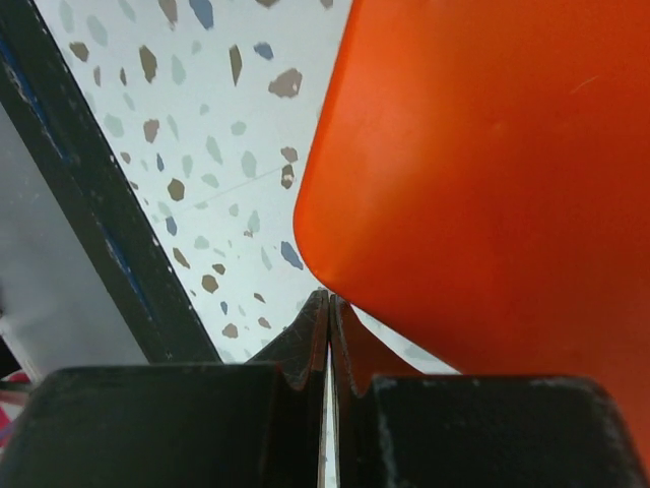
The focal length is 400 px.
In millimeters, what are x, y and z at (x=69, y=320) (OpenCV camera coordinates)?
(-309, 83, 464)

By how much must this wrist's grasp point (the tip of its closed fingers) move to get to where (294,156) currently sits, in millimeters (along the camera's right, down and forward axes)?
(-19, -66, 55)

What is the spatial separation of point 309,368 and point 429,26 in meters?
0.075

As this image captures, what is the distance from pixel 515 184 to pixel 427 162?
0.068 feet

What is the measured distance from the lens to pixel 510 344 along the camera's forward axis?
0.105 meters

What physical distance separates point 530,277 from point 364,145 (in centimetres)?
5.2

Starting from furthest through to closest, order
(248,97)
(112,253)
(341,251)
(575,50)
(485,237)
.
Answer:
(112,253)
(248,97)
(341,251)
(485,237)
(575,50)

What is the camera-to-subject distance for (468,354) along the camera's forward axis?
0.366ft

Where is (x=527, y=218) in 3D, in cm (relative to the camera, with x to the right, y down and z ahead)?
(4.5, -0.7, 9.1)

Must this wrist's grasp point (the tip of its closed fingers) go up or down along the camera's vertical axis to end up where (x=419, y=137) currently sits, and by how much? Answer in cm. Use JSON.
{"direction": "up", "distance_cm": 4.5}

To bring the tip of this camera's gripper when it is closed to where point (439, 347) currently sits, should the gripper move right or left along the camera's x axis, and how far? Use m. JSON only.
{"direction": "right", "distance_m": 0.032}

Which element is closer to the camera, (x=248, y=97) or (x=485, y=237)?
(x=485, y=237)

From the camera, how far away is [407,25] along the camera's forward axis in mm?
86

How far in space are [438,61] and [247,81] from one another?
0.458 ft

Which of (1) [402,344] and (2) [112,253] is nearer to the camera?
(1) [402,344]

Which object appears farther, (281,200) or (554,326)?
(281,200)

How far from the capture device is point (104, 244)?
342 millimetres

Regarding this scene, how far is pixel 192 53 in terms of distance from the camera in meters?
0.212

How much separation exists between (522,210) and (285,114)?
0.453 ft

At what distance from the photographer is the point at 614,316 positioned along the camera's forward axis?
0.091 m

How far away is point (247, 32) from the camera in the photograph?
0.621 feet

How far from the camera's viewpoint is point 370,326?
225mm

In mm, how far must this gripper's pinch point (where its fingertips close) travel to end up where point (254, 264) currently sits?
118

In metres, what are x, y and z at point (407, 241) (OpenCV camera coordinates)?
(0.020, -0.002, 0.107)

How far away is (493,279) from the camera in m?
0.101

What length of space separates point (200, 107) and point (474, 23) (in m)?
0.182

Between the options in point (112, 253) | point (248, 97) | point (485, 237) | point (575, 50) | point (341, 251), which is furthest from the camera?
point (112, 253)
